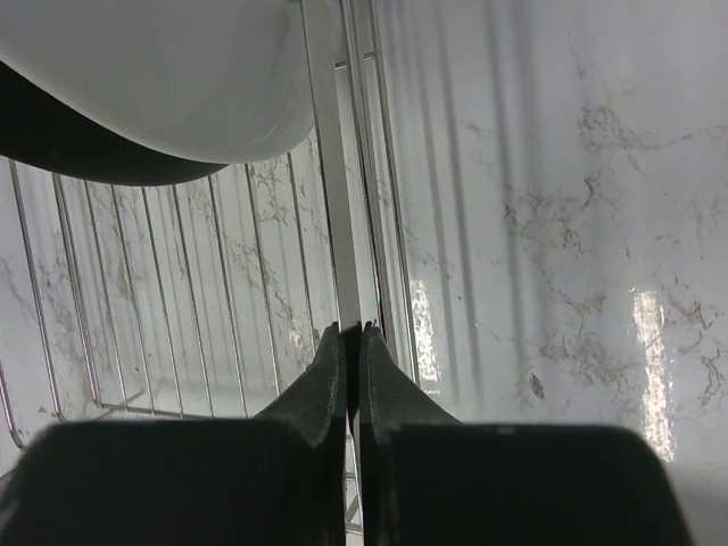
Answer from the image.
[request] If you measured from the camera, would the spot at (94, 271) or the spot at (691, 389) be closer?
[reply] spot at (691, 389)
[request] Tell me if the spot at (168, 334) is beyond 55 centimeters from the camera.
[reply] No.
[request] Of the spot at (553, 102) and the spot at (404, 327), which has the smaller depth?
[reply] spot at (553, 102)
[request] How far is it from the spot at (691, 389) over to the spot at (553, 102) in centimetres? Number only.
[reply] 13.7
